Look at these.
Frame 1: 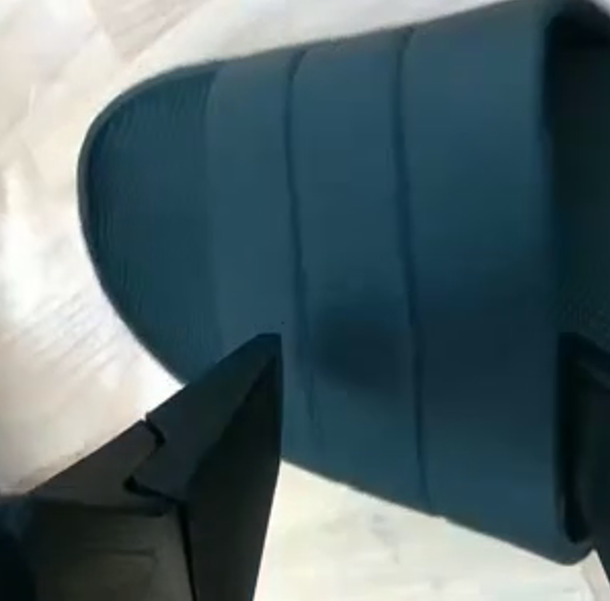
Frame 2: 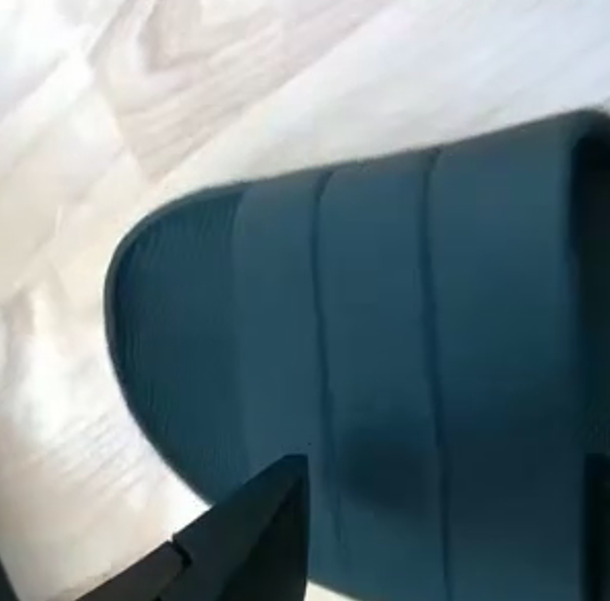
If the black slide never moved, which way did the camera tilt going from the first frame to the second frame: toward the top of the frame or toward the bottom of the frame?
Toward the top of the frame
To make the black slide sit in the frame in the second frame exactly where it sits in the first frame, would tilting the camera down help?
Yes
